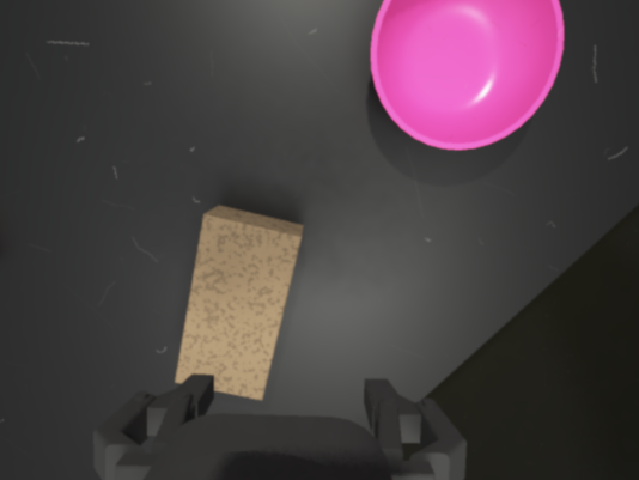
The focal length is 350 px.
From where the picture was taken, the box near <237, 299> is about 205 millimeters away.
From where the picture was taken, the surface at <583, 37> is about 203 millimeters away.
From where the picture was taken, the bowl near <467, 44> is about 199 millimeters away.
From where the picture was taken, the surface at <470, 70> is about 203 millimeters away.
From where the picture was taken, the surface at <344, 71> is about 205 millimeters away.
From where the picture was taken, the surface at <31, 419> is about 263 millimeters away.
